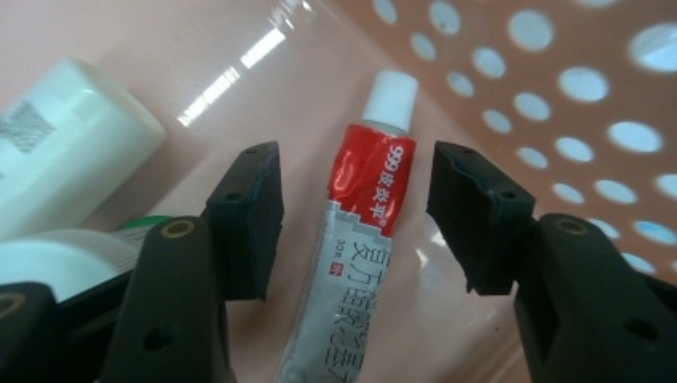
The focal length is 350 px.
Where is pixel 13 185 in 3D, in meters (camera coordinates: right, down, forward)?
(-0.077, -0.001, 0.081)

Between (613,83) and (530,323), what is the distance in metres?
0.047

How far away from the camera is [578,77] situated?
6.7 cm

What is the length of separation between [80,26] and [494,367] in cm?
18.0

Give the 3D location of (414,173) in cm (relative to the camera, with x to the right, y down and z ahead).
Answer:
(2.6, -0.6, 11.8)

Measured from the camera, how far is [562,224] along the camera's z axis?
69 millimetres

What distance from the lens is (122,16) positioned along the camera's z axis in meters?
0.112

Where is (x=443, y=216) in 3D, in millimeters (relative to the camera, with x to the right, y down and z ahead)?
(28, 7, 94)

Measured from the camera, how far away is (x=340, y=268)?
101mm

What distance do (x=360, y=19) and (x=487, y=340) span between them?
0.385ft

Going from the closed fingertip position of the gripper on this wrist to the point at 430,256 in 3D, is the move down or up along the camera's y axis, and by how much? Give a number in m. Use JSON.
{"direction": "down", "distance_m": 0.027}

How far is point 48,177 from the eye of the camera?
0.083 metres

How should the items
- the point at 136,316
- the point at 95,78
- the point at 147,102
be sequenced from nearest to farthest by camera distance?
the point at 136,316
the point at 95,78
the point at 147,102

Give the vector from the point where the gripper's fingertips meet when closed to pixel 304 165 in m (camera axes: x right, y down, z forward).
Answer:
(-0.016, -0.004, 0.009)

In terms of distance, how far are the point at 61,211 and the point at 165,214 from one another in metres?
0.028

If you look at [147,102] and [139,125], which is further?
[147,102]

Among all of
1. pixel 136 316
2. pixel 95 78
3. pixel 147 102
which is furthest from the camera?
pixel 147 102

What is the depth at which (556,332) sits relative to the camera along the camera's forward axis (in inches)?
2.28

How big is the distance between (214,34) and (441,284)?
0.374 ft

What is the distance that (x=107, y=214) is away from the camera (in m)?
0.111

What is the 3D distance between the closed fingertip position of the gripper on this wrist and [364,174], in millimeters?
9

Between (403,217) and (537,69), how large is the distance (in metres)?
0.061

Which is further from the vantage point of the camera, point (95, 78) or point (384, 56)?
point (384, 56)

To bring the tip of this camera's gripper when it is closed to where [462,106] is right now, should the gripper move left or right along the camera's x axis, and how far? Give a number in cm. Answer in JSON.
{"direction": "right", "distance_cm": 3.3}

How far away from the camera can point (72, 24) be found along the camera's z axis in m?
0.111

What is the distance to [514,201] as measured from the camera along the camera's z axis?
69 millimetres

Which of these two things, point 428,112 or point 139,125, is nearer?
point 139,125
